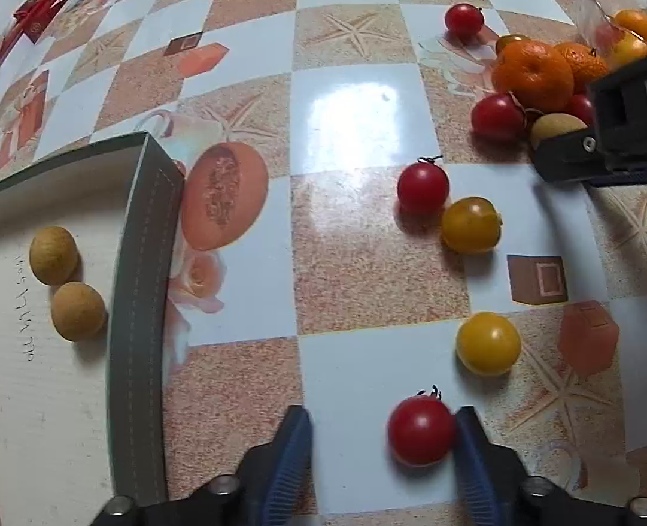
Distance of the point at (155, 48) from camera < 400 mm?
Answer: yep
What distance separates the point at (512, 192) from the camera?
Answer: 137 mm
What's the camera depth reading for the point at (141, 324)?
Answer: 121 mm
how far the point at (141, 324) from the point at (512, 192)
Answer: 152 mm
